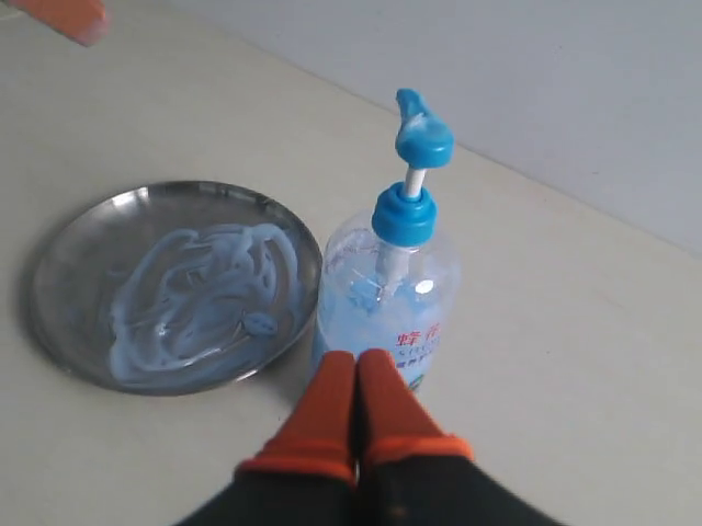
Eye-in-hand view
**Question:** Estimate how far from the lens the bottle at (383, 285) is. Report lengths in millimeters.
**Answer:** 316 millimeters.

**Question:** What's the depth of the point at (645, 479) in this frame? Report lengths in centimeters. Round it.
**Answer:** 43 centimeters.

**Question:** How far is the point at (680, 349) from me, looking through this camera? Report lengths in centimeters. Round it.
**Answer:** 53 centimeters.

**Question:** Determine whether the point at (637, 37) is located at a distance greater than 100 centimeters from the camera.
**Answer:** No.

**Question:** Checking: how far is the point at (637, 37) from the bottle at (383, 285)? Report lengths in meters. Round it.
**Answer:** 0.42 meters.

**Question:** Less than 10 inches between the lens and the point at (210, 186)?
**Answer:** No.

